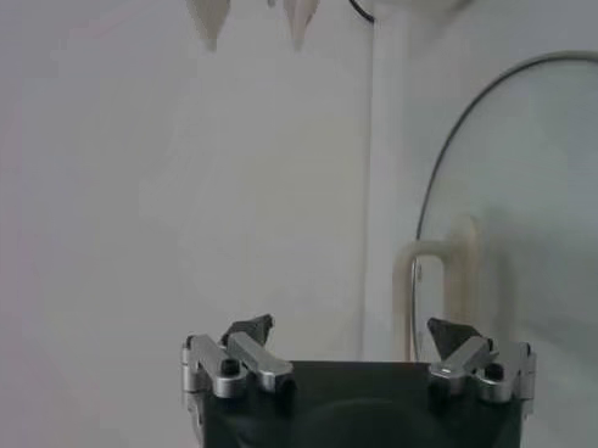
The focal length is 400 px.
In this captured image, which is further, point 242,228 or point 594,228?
point 242,228

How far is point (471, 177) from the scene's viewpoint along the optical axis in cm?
26.7

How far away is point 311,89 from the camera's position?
568mm

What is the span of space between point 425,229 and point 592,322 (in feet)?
0.64

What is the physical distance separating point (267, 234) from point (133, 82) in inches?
10.71

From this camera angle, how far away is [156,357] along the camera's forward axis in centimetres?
57.0

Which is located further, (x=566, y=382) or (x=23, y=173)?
(x=23, y=173)

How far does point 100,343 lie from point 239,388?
0.50 m

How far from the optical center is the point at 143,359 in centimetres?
56.9

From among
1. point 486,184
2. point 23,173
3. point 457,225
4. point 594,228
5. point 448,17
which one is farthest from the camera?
point 23,173

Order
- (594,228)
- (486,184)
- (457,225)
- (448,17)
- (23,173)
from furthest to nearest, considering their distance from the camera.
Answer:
(23,173), (448,17), (457,225), (486,184), (594,228)

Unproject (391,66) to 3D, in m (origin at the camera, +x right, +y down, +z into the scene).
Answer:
(0.110, -0.186, 0.465)

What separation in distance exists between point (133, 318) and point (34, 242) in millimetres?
161

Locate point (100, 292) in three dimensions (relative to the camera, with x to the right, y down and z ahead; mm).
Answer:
(-267, 93, 565)

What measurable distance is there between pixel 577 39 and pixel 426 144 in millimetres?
185

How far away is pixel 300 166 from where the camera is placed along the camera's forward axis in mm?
570

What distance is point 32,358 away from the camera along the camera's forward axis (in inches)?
22.20

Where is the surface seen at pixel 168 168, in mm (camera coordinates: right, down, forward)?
(-176, -75, 564)

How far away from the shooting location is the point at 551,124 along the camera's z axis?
188mm

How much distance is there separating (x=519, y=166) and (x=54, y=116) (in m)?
0.57

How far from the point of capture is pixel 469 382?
14.8 centimetres

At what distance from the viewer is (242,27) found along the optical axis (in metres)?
0.56

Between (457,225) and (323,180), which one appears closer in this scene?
(457,225)
